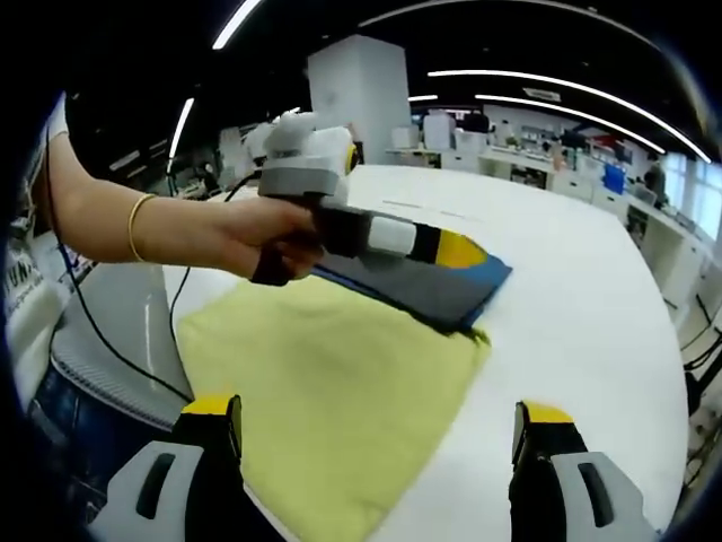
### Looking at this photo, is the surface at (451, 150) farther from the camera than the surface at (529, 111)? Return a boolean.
False

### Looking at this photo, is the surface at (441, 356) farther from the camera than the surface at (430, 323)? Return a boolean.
False

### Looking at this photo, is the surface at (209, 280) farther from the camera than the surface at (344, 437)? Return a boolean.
True

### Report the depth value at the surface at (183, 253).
13.4 centimeters

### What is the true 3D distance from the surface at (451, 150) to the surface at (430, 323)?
244.7 centimeters

